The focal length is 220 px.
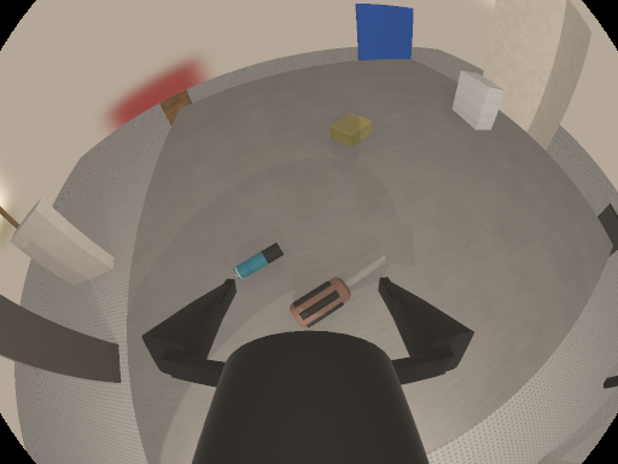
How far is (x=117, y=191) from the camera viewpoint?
168.1cm

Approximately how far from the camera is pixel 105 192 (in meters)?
1.744

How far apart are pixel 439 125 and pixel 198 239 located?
16.70 inches

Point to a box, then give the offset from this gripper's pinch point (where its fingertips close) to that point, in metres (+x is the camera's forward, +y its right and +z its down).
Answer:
(477, 100), offset (0.122, 0.305, -0.273)

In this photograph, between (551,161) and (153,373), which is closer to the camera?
(153,373)

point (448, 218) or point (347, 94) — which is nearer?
point (448, 218)

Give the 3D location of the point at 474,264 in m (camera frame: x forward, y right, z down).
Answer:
(0.185, 0.172, 0.033)

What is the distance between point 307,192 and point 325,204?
0.029 m

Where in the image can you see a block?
(350, 129)

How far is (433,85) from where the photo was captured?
0.425 metres

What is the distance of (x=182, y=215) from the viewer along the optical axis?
0.895 feet

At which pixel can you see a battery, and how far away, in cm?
(257,261), 20.6 cm

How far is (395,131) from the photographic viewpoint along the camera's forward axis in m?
0.314

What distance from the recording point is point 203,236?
0.814 ft

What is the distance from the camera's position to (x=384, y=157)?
28.1cm

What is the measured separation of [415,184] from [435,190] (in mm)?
26

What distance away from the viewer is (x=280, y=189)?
27.1 centimetres

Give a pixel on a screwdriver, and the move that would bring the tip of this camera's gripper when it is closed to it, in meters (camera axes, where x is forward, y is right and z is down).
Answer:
[327,297], offset (0.018, 0.016, 0.014)

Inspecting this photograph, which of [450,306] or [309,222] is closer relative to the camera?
[450,306]

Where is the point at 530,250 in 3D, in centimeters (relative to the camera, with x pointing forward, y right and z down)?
(17.6, 27.2, 2.3)

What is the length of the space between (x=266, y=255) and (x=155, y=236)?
18.4cm
